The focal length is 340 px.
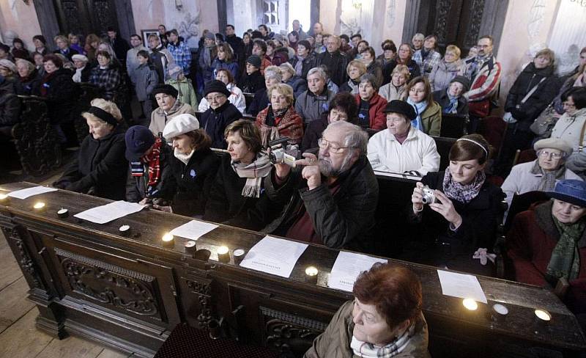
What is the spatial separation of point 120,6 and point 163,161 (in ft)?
31.7

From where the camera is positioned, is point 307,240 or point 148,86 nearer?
point 307,240

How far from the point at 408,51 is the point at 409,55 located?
0.25 feet

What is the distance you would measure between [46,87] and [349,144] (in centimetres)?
585

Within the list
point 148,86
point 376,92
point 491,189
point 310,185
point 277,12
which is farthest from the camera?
point 277,12

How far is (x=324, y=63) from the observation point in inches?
272

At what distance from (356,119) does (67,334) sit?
321 centimetres

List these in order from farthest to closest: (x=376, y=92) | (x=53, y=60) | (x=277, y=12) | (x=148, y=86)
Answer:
(x=277, y=12) → (x=148, y=86) → (x=53, y=60) → (x=376, y=92)

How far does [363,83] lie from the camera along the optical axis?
4.17 meters

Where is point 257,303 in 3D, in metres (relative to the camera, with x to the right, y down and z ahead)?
(-0.18, 0.64, 1.76)

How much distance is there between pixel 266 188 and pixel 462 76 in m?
4.01

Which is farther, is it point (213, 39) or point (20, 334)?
point (213, 39)

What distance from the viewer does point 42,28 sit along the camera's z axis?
8719mm

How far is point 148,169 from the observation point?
2902mm

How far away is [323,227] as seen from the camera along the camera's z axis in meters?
1.83

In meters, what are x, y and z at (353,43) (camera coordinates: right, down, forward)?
(1.59, -3.56, 8.92)

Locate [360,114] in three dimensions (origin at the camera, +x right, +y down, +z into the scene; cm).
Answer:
(86, -82, 431)

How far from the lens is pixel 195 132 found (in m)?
2.75

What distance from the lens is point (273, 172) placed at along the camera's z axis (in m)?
2.39

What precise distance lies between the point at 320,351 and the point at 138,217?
4.38 ft

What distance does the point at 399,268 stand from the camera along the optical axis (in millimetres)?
1219

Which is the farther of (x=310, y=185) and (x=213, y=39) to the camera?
(x=213, y=39)

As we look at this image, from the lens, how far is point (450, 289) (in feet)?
4.91
